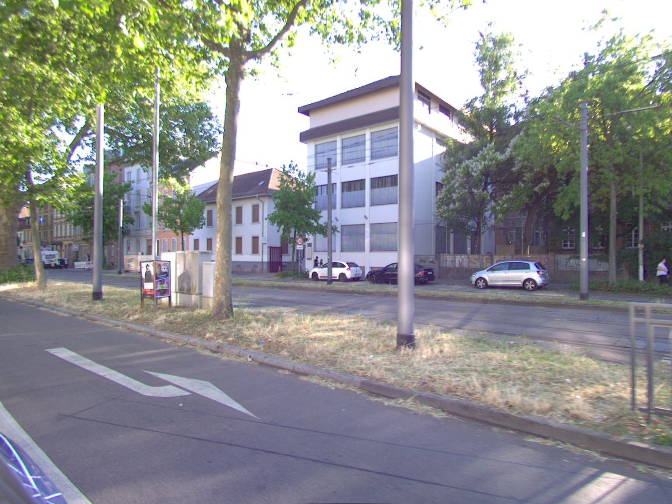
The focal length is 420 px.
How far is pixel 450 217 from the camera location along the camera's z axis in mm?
28306

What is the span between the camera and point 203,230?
165 ft

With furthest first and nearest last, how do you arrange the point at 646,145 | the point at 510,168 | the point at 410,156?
the point at 510,168
the point at 646,145
the point at 410,156

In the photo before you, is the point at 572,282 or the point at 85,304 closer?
the point at 85,304

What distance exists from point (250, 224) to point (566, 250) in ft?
108

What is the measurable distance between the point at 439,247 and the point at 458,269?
90.1 inches

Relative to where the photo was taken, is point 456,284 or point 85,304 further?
point 456,284

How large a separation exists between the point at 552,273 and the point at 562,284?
2.94 ft

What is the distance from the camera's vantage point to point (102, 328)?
9.03 meters

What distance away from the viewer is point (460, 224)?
30.1 meters

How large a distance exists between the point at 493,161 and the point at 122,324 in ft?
76.0

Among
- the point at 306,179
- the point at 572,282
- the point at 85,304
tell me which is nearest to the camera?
the point at 85,304

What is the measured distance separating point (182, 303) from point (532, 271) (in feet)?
57.5

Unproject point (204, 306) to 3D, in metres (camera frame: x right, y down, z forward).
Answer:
(-3.27, 1.33, 10.59)

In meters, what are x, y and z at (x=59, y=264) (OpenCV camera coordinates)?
(-43.59, 1.91, 67.82)

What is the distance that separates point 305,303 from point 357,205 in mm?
21067

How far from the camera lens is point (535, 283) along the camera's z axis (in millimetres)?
21310

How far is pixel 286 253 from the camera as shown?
45.0 metres

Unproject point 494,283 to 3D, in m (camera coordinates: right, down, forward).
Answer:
(8.69, 1.69, 22.57)

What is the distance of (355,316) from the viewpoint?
38.1 ft

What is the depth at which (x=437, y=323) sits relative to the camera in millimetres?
10285

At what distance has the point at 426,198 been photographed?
3455cm

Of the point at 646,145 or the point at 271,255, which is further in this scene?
the point at 271,255
